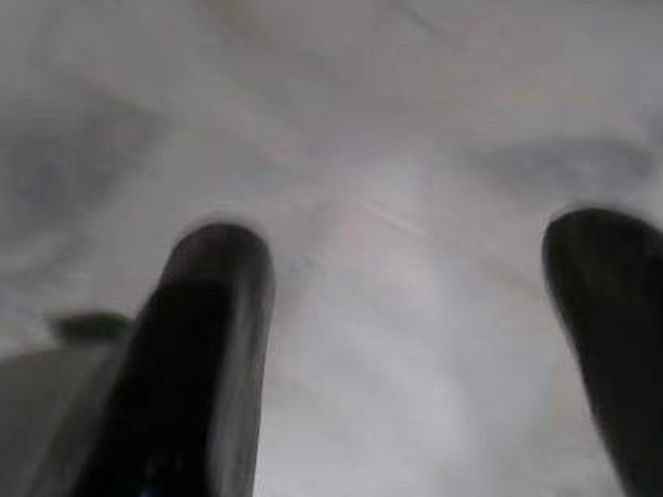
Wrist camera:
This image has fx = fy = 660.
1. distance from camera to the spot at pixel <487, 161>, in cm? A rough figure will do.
64 cm
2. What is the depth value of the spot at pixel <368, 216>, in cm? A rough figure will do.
62 cm
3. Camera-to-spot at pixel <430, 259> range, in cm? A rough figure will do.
62 cm
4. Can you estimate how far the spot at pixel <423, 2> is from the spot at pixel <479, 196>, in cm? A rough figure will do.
21 cm
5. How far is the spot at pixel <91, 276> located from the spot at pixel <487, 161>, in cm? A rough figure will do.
39 cm
